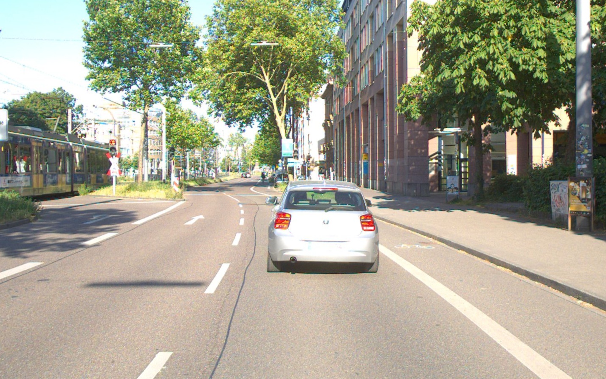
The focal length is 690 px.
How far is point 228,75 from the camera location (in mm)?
62149

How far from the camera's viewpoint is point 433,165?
4794 cm

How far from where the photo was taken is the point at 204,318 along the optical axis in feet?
24.7

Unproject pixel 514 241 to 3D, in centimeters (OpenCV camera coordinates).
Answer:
(456, 107, 1458)

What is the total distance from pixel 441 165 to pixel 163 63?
65.4 feet

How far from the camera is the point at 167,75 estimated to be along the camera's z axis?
43654 mm

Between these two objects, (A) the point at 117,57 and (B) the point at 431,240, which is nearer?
(B) the point at 431,240

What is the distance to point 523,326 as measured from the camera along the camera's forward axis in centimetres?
699

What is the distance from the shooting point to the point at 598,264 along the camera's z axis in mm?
10697

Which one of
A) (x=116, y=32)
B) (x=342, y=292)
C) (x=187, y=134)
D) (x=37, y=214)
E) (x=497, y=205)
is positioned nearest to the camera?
(x=342, y=292)

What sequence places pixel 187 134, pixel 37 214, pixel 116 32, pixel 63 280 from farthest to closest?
1. pixel 187 134
2. pixel 116 32
3. pixel 37 214
4. pixel 63 280

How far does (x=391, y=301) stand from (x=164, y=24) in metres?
39.9

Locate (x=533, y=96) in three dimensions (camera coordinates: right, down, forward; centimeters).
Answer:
(695, -267, 2023)

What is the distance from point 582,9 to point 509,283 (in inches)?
354

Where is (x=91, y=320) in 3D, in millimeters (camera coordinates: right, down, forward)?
(-2221, 1311, 7438)

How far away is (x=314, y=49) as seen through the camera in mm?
59535

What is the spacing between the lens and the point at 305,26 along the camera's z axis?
5725 cm

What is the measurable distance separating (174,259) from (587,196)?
32.3ft

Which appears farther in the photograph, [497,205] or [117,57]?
[117,57]

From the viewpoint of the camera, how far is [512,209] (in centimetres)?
2400

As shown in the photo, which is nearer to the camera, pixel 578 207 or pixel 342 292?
pixel 342 292

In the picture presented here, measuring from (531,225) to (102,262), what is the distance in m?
11.0

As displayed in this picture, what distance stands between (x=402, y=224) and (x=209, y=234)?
653 centimetres
